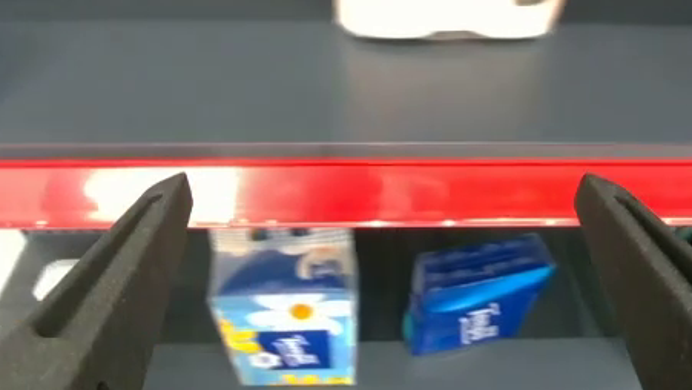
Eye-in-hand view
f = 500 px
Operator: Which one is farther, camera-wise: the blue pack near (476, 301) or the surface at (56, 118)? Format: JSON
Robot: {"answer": "blue pack near (476, 301)"}
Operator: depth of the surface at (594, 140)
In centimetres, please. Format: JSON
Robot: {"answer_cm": 29.1}
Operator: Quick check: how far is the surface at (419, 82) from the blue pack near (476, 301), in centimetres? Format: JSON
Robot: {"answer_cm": 32.3}
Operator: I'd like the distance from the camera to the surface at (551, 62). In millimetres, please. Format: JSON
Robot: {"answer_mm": 345}
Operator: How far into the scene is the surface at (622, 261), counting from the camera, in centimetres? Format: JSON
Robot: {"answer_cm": 10.7}
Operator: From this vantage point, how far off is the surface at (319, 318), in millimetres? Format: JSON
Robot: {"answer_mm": 497}
